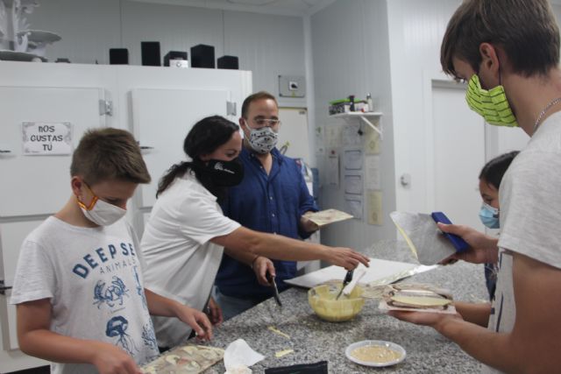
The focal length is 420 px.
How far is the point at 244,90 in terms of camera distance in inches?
121

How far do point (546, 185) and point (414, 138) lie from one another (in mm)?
2934

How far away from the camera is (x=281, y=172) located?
6.88 ft

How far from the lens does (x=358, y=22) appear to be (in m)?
3.59

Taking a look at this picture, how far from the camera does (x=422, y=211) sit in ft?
11.2

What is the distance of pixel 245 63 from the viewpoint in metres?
3.97

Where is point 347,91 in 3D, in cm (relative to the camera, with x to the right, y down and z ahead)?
(61, -87, 379)

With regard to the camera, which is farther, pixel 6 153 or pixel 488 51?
pixel 6 153

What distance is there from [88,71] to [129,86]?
0.86 ft

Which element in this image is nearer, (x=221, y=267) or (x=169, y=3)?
(x=221, y=267)

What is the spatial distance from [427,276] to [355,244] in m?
1.96

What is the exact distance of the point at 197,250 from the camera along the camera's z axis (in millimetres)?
1520

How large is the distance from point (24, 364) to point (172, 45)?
2675 mm

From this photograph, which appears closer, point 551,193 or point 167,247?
point 551,193

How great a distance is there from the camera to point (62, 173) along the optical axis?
261 cm

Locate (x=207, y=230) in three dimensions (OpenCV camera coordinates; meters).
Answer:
(-0.25, 0.15, 1.44)

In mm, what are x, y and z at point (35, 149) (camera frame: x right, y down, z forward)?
(-1504, -231, 2551)

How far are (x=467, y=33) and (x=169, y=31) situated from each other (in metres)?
3.38

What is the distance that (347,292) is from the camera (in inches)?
56.1

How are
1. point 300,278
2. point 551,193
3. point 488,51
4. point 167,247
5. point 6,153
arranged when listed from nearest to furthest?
point 551,193, point 488,51, point 167,247, point 300,278, point 6,153

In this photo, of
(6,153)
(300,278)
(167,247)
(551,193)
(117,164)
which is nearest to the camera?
(551,193)

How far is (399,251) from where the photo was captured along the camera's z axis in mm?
2371

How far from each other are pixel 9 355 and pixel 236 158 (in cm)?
202
